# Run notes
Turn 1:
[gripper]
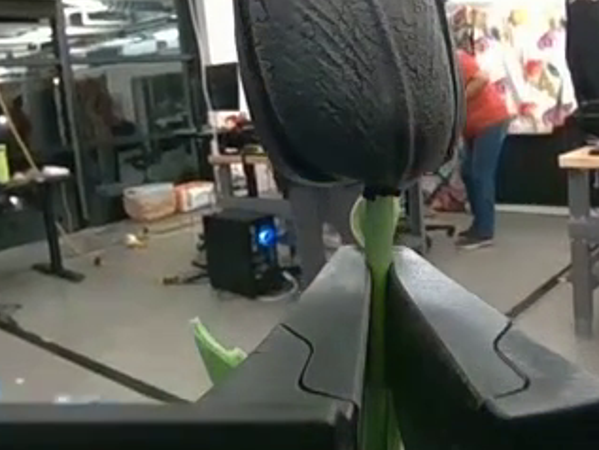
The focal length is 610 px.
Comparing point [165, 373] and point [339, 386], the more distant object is point [165, 373].
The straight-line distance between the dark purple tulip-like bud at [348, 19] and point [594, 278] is two hundred ninety-seven centimetres.
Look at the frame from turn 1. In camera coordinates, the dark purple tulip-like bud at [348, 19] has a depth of nine centimetres.
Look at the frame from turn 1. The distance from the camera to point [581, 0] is three hundred ninety-three centimetres.
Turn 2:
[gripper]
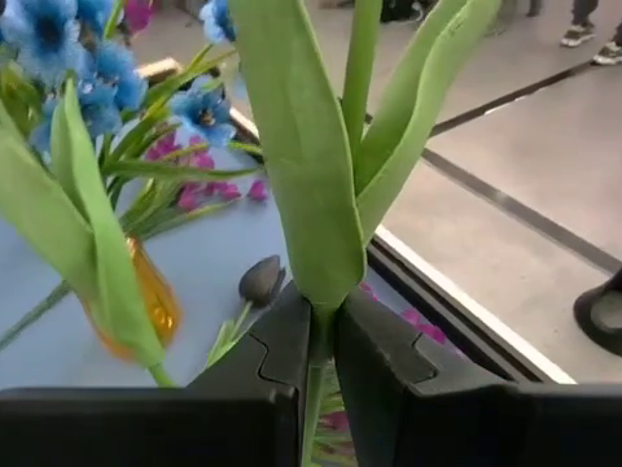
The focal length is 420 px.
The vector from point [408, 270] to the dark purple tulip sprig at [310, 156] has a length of thirty centimetres.
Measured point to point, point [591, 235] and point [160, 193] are one hundred fifty-seven centimetres apart.
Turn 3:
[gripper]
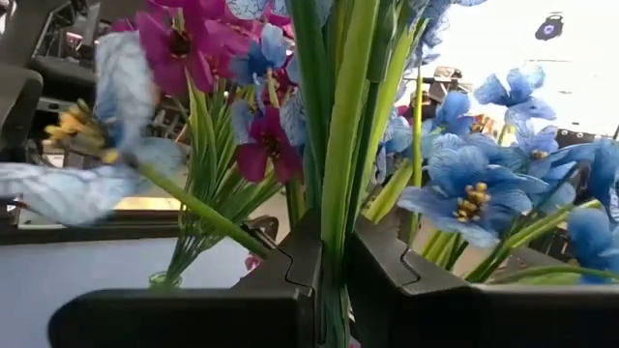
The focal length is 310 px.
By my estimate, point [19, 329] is twenty-eight centimetres from the camera.
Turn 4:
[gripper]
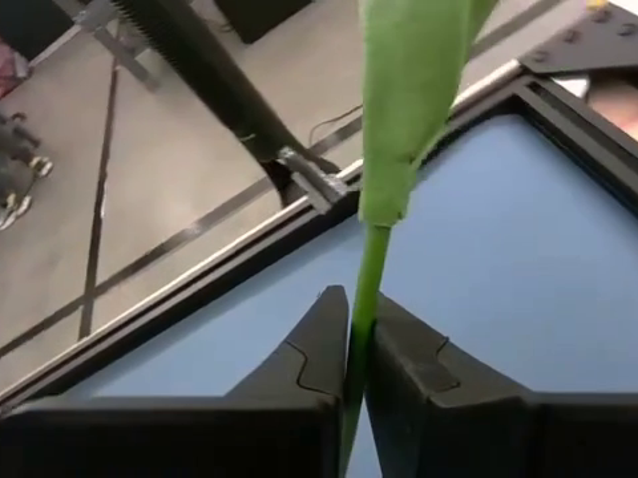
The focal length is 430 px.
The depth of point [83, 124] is two hundred ninety-three centimetres.
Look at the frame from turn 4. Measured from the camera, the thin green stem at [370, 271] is nine centimetres away.
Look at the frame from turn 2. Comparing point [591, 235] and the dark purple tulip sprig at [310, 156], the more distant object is point [591, 235].
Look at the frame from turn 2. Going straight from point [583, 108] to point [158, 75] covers two hundred nineteen centimetres.
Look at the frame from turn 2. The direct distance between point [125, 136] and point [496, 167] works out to one hundred eighty-eight centimetres.
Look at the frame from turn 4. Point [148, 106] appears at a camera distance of two hundred fifty-seven centimetres.
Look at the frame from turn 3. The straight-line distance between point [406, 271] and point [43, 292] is forty-two centimetres.
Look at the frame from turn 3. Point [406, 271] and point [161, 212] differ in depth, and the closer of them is point [406, 271].
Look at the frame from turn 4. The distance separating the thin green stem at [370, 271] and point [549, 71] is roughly twenty-three centimetres.
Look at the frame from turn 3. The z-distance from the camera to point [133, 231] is forty-eight centimetres.
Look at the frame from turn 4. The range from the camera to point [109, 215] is two hundred fourteen centimetres.
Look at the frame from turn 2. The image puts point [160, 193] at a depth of forty-five centimetres.
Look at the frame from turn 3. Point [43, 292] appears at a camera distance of thirty-three centimetres.
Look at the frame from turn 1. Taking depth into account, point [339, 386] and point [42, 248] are five hundred twenty-seven centimetres apart.
